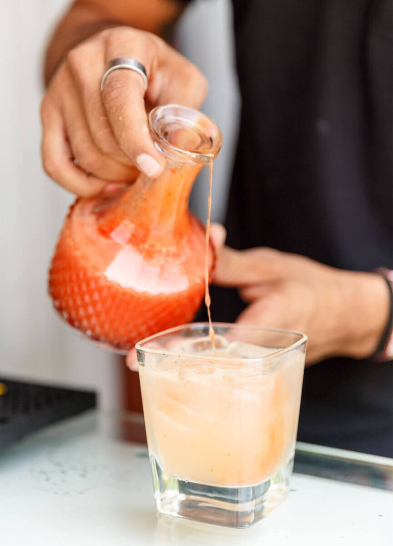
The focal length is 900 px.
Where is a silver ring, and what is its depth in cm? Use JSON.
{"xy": [125, 65], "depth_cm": 47.4}
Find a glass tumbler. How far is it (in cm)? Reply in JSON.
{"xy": [221, 419], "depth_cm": 40.3}
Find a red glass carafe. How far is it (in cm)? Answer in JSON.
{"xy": [138, 242], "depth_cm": 46.2}
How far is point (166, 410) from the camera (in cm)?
41.5
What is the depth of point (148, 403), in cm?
42.4
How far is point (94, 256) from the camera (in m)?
0.465
